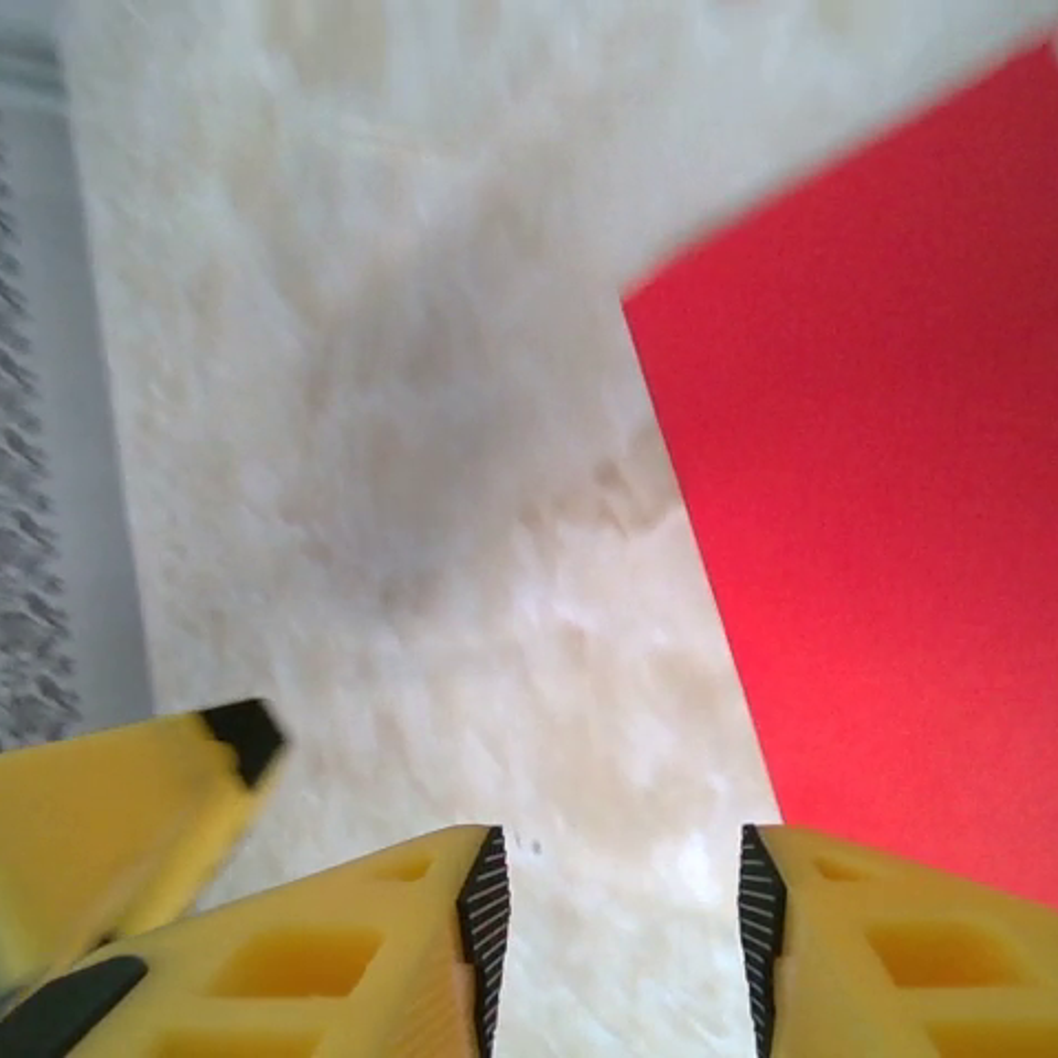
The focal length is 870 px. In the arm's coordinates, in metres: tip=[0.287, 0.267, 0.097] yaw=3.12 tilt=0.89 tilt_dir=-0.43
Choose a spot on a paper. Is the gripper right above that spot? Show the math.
Paper: at (973, 508)
Going straight down, the gripper lands at: (1007, 687)
Offset right in the image ≈ -0.008 m
Offset up in the image ≈ 0.031 m
Image right, in the arm's axes = (cos(yaw), sin(yaw)) = (cos(3.12), sin(3.12)) = (-1.000, 0.022)
Image up, in the arm's axes = (-sin(yaw), cos(yaw)) = (-0.022, -1.000)
Move = offset right * image right + offset up * image up = -0.008 * (-1.000, 0.022) + 0.031 * (-0.022, -1.000) = (0.007, -0.031) m
Target = tip + move = (0.287, 0.267) + (0.007, -0.031) = (0.294, 0.236) m
Length of the move = sqrt(0.007^2 + (-0.031)^2) = 0.032 m
Lined up (within 0.02 m)? 0.032 >= 0.02, so no
